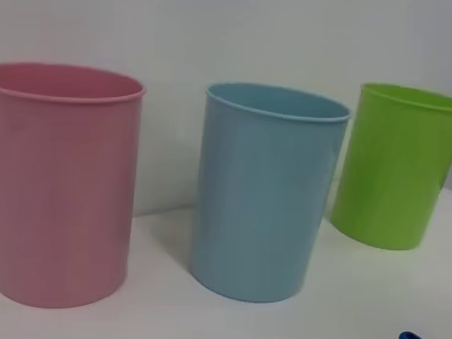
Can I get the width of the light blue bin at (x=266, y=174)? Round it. I'd estimate 0.14 metres.
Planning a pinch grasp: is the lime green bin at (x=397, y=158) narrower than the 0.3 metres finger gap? Yep.
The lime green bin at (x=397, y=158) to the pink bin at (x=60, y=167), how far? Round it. 0.46 metres or so.
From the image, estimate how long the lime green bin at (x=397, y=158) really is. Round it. My estimate is 0.27 metres.
